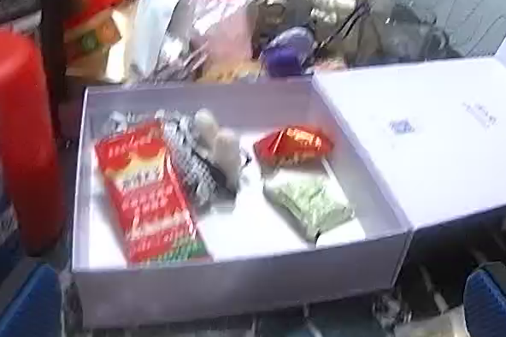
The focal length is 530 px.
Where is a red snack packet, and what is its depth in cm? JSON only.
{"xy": [157, 225], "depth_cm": 37.2}
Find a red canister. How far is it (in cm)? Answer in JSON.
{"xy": [1, 67], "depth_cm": 30.5}
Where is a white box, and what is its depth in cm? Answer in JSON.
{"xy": [432, 140], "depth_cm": 41.6}
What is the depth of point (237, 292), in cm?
32.8
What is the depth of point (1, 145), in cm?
30.9
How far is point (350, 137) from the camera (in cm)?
43.1
